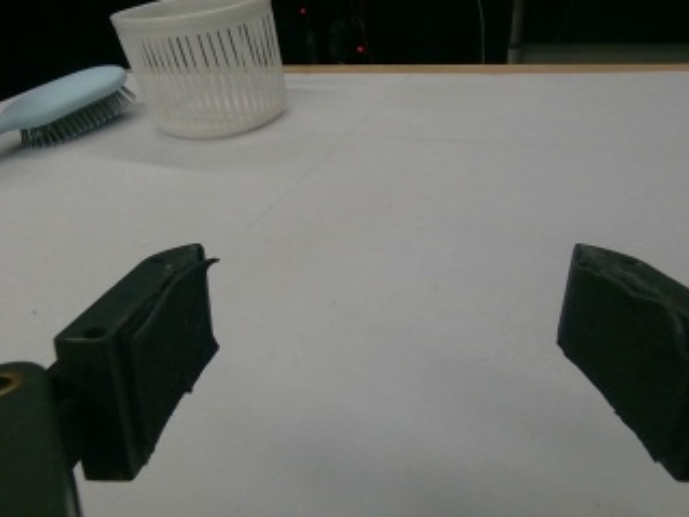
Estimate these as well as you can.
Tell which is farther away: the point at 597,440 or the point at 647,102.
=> The point at 647,102.
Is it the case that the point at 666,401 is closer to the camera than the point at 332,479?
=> Yes.
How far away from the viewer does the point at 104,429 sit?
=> ~67 mm.
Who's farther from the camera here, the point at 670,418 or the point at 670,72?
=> The point at 670,72.
